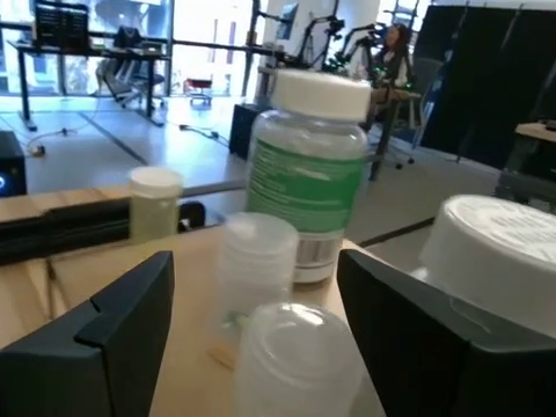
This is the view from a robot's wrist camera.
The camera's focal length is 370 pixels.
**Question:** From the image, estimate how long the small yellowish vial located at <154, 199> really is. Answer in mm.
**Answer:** 36 millimeters.

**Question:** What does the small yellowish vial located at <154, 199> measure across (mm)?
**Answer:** 24 millimeters.

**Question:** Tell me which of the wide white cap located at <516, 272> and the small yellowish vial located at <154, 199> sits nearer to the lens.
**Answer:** The wide white cap.

